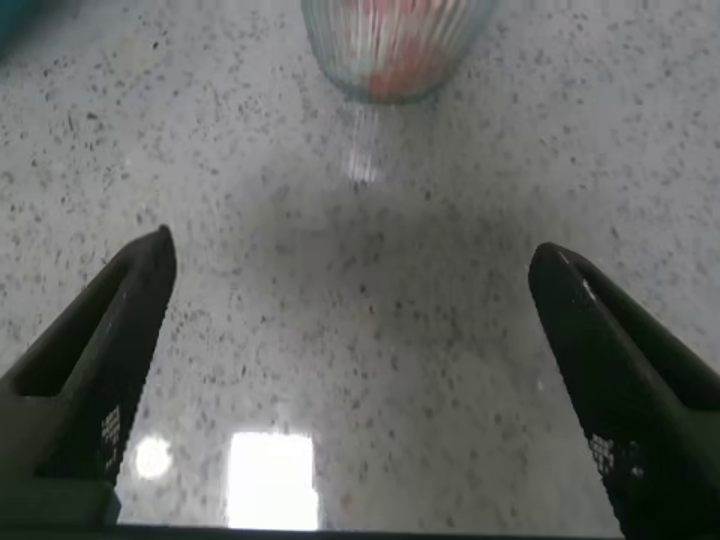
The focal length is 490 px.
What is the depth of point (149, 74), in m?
0.226
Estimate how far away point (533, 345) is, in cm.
20.7
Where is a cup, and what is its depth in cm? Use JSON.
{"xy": [398, 44], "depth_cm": 17.3}
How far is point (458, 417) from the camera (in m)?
0.208
